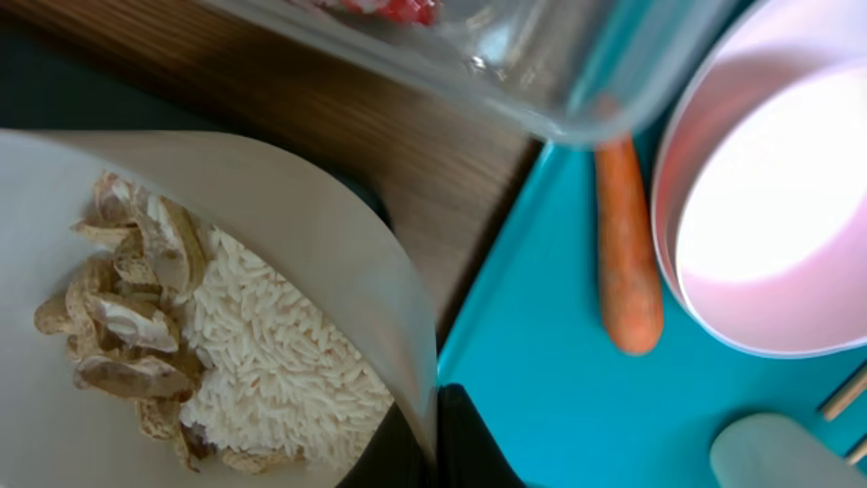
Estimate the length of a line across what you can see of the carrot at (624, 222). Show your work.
Physical size ≈ 10.3 cm
Endpoints: (618, 142), (635, 354)
Apparent size = √((635 - 618)² + (354 - 142)²) = 213 px
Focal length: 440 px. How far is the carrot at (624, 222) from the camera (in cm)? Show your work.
Depth = focal length · physical size / apparent size = 440 · 10.3 / 213 = 21.3 cm
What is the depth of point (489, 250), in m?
0.23
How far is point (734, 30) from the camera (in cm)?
17.3
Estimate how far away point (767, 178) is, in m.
0.20
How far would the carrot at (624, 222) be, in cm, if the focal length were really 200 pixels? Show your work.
Depth = focal length · physical size / apparent size = 200 · 10.3 / 213 = 9.7 cm
